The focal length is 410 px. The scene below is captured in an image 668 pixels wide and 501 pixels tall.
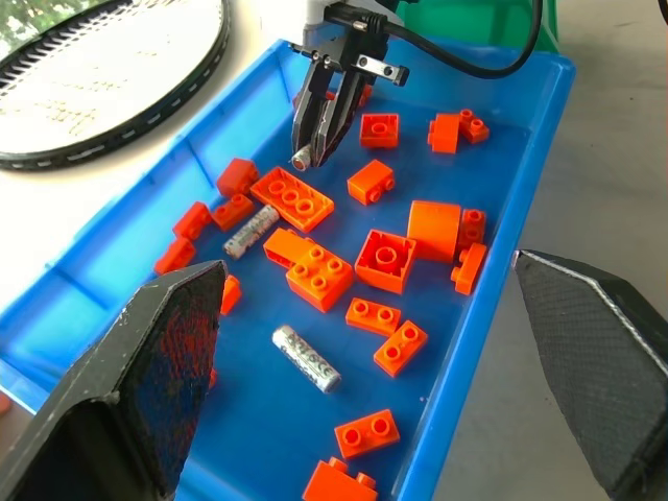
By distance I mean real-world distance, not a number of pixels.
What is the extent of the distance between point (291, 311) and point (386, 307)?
5.8 centimetres

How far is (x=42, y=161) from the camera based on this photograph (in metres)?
0.375

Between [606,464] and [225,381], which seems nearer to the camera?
[606,464]

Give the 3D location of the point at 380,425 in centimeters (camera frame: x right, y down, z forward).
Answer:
(2.2, 8.5, 20.2)

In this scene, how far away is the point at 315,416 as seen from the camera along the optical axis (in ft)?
0.694

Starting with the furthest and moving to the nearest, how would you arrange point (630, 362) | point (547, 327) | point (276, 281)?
point (276, 281) → point (547, 327) → point (630, 362)

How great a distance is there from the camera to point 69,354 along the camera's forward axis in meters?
0.242

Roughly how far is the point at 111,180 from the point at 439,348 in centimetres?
30.8

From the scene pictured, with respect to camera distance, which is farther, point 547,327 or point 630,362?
point 547,327

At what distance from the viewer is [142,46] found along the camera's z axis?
1.569 ft

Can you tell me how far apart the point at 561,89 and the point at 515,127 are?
2.25 inches

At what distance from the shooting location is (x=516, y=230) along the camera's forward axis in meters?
0.207

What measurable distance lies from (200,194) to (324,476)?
20.6 centimetres

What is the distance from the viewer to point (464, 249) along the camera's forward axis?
25.4 cm

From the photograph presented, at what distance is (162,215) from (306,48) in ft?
0.473

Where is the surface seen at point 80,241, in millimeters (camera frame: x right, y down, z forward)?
(-146, -6, 234)

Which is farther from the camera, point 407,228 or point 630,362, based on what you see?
point 407,228

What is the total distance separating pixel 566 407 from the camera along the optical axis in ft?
0.262

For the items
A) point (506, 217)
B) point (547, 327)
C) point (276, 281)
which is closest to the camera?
point (547, 327)

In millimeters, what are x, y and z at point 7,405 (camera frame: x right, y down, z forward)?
(-187, 87, 231)

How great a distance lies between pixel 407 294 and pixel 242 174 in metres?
0.154

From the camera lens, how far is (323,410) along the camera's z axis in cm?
21.3

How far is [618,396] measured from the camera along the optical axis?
0.064 metres
